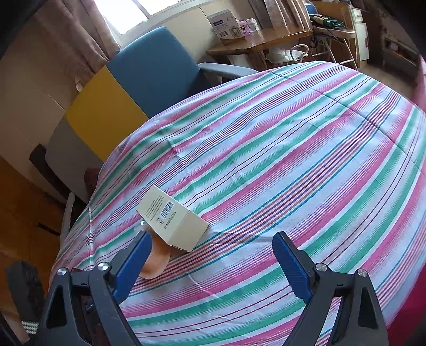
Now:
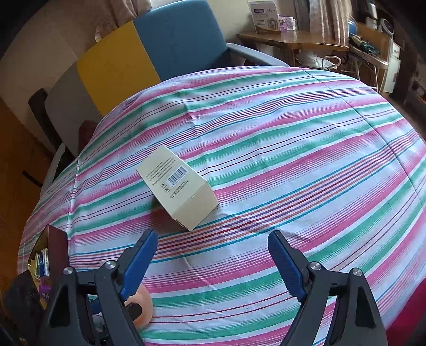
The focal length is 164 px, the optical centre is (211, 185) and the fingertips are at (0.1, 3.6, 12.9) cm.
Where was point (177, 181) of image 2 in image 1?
[167, 214]
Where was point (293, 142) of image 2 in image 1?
[266, 151]
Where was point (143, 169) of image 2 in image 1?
[141, 208]
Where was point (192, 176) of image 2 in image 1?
[178, 208]
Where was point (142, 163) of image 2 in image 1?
[141, 202]
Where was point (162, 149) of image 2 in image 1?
[153, 189]
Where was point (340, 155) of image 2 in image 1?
[315, 148]
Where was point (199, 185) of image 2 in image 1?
[183, 214]
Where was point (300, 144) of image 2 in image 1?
[274, 151]
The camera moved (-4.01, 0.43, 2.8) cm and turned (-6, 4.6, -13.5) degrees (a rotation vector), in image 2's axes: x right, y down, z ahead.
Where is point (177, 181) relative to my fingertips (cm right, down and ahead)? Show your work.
Match in image 1: (167, 214)
Lens distortion: small
Corrected for the turn = (167, 214) rotated by (6, -4.6, 13.5) degrees = (149, 184)
Disparity in x = 149 - 177 = -28 px
Pixels from centre = 149 - 211 = -62 px
Depth = (focal length * move right - pixels from centre * move ahead) / disparity = (164 * (-4.01) - (-62) * 2.8) / (-28) = (-657.64 - (-173.6)) / (-28) = -484.04 / (-28) = 17.3 cm
Right of the camera = (x - centre x) * depth / focal length = (177 - 211) * 17.3 / 164 = -3.6 cm
Down from the camera = (y - centre y) * depth / focal length = (181 - 185) * 17.3 / 164 = -0.4 cm
From the fingertips = (right, down, depth) - fingertips = (-3.6, -0.4, 17.3) - (0.1, 3.6, 12.9) = (-3.7, -4.0, 4.4) cm
Between the fingers? no
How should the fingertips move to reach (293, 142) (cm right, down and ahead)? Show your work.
Match in image 1: (266, 151)
Lens distortion: too large to triangulate
Depth: about 21.2 cm
Right of the camera: about 11.8 cm
Down from the camera: about -6.3 cm
From the fingertips = (right, down, depth) - fingertips = (11.8, -6.3, 21.2) - (0.1, 3.6, 12.9) = (11.7, -9.9, 8.3) cm
Between the fingers? no
